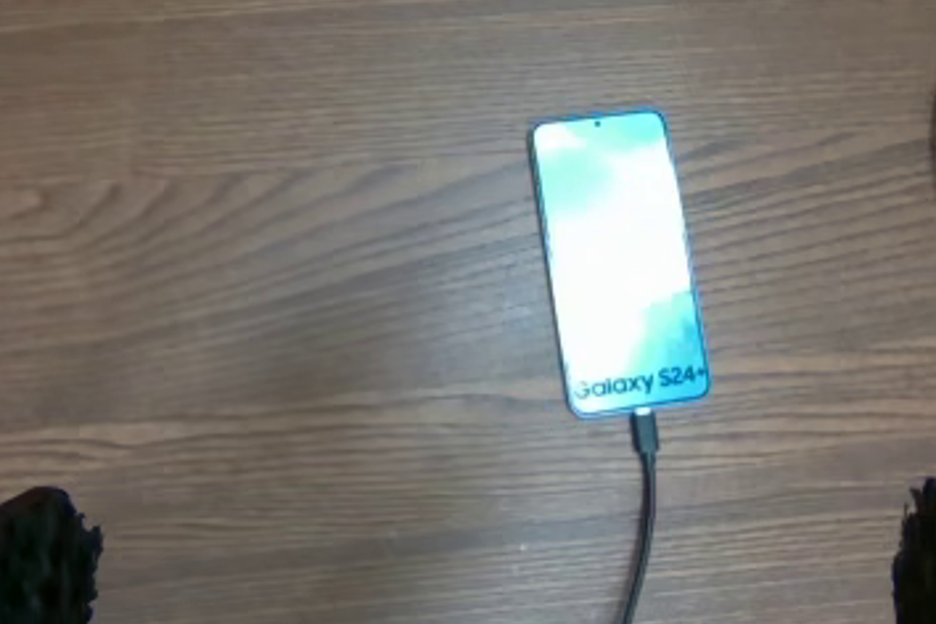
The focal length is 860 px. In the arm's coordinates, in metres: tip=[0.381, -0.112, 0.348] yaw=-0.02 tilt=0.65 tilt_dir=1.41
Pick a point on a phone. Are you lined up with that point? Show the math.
Phone: pixel (617, 241)
Where the gripper would land, going straight down: (426, 424)
Offset right in the image: about 0.098 m
Offset up in the image: about 0.097 m
Image right, in the arm's axes = (cos(yaw), sin(yaw)) = (cos(-0.02), sin(-0.02)) = (1.000, -0.020)
Image up, in the arm's axes = (-sin(yaw), cos(yaw)) = (0.020, 1.000)
Move = offset right * image right + offset up * image up = 0.098 * (1.000, -0.020) + 0.097 * (0.020, 1.000) = (0.100, 0.095) m
New position = tip + move = (0.381, -0.112) + (0.100, 0.095) = (0.481, -0.017) m
Distance to move = sqrt(0.100^2 + 0.095^2) = 0.138 m
Lined up (within 0.02 m)? 0.138 >= 0.02, so no
